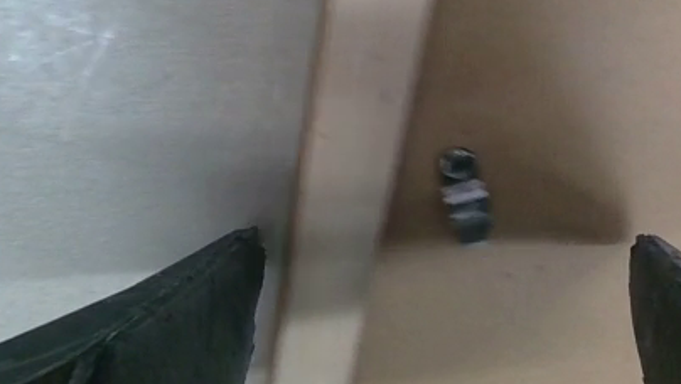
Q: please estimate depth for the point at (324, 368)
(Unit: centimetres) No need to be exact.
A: 18 cm
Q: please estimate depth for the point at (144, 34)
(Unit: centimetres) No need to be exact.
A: 13 cm
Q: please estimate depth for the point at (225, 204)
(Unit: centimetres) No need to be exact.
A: 15 cm
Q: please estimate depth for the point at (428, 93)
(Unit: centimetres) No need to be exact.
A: 14 cm
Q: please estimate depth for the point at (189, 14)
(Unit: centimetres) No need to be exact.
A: 13 cm
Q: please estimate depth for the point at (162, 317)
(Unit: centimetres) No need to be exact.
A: 11 cm
